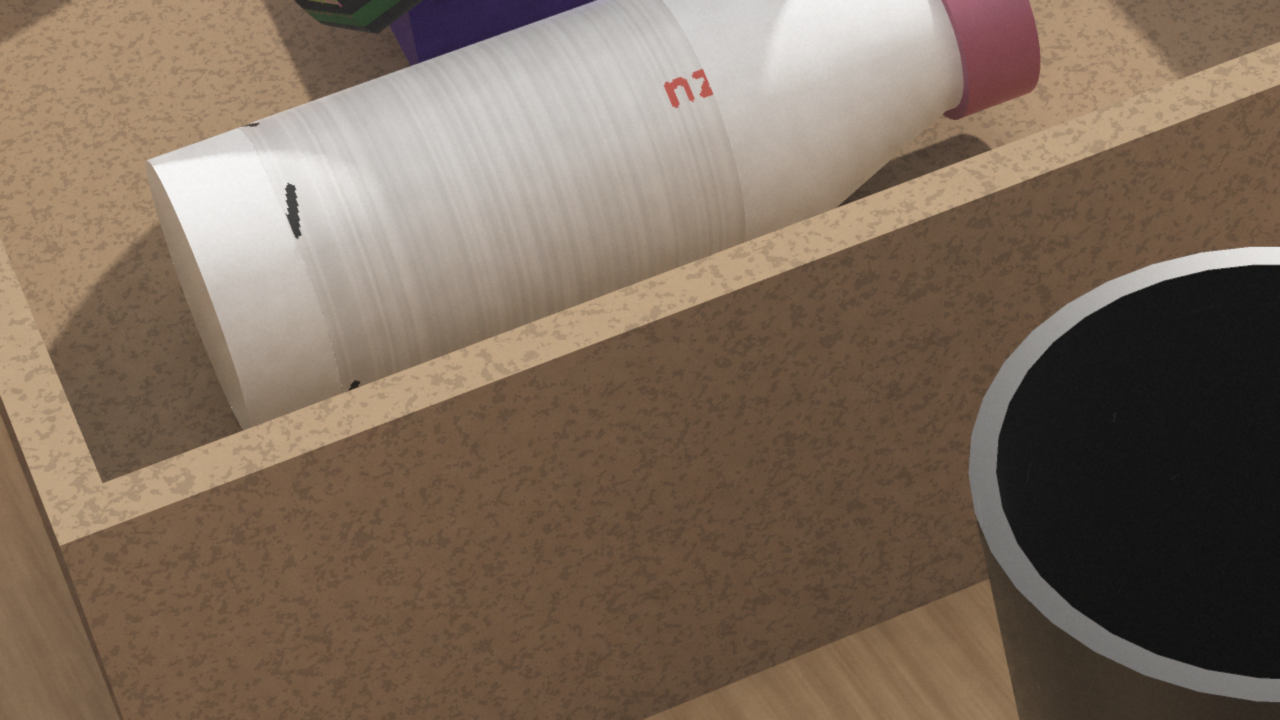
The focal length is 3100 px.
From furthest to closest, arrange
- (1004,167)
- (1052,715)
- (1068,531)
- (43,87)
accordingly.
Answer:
1. (43,87)
2. (1004,167)
3. (1068,531)
4. (1052,715)

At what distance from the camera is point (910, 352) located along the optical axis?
423 mm

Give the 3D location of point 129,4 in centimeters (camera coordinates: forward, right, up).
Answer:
(58.2, -9.6, 6.7)

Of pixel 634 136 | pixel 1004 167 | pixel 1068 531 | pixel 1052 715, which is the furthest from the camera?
pixel 634 136

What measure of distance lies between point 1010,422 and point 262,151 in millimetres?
165

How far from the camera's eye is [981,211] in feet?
1.347

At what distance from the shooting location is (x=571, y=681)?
1.436 feet

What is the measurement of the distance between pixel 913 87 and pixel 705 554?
0.333 feet

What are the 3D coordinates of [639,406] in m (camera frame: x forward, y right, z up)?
(0.408, 0.000, -0.006)

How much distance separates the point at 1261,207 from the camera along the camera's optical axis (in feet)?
1.419

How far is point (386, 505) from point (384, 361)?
0.079 meters

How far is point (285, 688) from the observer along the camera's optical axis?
41.5cm

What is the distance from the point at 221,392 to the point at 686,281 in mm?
125

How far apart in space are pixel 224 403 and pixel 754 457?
11.5 cm

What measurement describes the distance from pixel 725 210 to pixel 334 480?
112mm

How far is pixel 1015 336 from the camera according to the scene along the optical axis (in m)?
0.429

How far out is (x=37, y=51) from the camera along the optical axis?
57.5 cm

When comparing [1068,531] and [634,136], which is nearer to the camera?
[1068,531]

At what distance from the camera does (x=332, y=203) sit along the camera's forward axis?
1.536ft

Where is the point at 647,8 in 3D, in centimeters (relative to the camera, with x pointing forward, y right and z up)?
(48.8, 0.1, 5.5)

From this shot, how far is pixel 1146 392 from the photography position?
0.367 m

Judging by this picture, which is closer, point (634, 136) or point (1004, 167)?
point (1004, 167)

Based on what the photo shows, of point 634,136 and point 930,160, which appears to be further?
point 930,160
